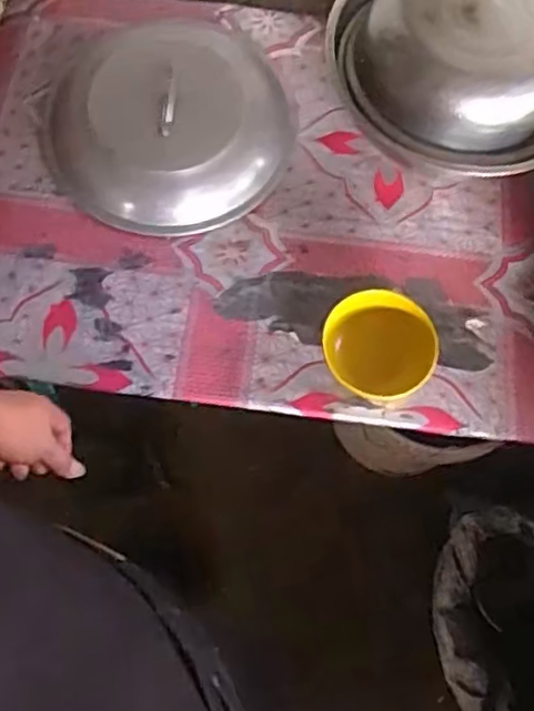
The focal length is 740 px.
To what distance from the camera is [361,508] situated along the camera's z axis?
58.49 inches

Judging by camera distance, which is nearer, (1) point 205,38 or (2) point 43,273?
(2) point 43,273

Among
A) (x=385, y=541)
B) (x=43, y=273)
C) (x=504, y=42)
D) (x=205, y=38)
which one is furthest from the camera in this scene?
(x=385, y=541)

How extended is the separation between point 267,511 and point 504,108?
988mm

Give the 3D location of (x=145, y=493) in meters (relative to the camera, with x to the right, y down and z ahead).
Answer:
(-0.250, 0.280, 1.544)

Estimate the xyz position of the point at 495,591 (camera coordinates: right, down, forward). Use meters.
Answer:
(0.386, 0.396, 1.288)

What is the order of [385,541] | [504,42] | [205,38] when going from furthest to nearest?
1. [385,541]
2. [205,38]
3. [504,42]

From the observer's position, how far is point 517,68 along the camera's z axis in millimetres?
733

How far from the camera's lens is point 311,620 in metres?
1.458

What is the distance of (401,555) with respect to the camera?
1444 millimetres

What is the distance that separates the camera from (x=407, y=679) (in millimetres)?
1366

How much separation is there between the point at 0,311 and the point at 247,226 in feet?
0.947

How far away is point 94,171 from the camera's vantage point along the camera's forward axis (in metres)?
0.832

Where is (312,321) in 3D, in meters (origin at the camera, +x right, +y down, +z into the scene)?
(0.049, -0.039, 0.801)

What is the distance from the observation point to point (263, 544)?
1513mm

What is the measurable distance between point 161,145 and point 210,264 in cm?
14.5

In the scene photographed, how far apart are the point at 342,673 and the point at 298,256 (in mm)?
910

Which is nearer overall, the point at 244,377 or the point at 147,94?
the point at 244,377

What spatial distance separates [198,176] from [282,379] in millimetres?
251

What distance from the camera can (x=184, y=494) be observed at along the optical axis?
1.542 meters

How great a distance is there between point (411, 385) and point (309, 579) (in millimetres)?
854

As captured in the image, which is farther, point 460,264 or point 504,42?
point 460,264

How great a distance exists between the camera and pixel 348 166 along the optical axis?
2.835 feet
